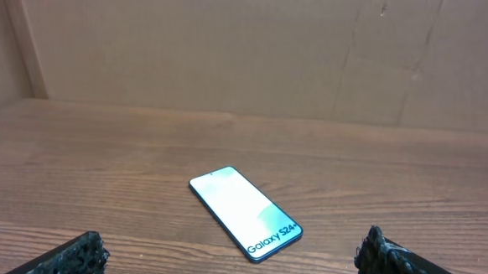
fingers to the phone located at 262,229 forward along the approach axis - 17.0 cm
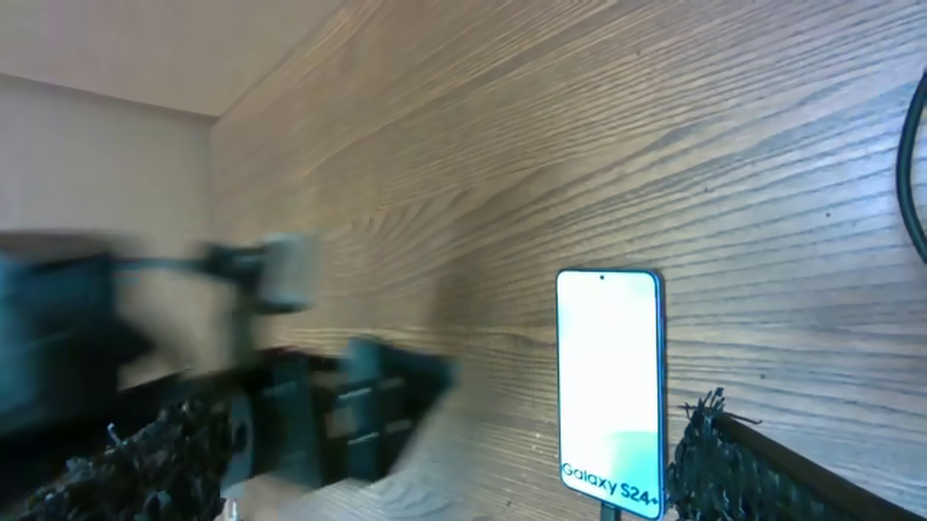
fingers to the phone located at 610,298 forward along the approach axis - 19.8 cm
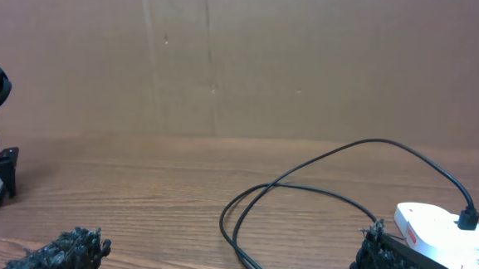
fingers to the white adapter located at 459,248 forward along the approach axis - 11.8 cm
